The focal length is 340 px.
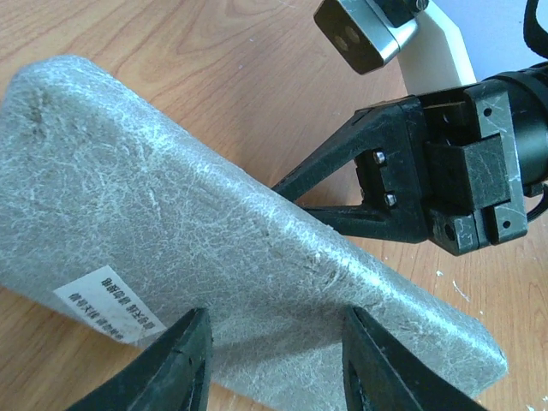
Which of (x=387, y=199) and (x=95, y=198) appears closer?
(x=95, y=198)

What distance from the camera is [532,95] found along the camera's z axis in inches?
5.92

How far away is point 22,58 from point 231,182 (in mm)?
140

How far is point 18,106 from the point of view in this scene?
69 mm

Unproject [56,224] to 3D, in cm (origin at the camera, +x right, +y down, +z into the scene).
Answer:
(-5.3, 0.5, 8.2)

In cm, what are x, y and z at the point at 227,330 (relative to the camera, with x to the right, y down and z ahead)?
(-1.3, 3.7, 10.0)

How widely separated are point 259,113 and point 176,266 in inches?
6.06

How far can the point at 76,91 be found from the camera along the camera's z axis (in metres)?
0.07

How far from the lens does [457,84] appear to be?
15.3 centimetres

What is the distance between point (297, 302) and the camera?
0.09 metres

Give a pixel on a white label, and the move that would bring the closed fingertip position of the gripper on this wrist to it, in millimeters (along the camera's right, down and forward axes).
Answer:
(107, 304), offset (-48, -7, 0)

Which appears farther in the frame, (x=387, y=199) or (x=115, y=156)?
(x=387, y=199)

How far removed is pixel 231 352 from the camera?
0.10 meters

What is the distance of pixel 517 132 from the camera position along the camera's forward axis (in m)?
0.15

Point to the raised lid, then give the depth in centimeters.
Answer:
(215, 215), 8.1 centimeters

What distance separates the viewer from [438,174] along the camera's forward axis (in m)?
0.15

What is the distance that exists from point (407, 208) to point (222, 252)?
4.21 inches

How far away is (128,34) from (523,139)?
0.689ft

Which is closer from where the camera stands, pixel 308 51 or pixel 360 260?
pixel 360 260
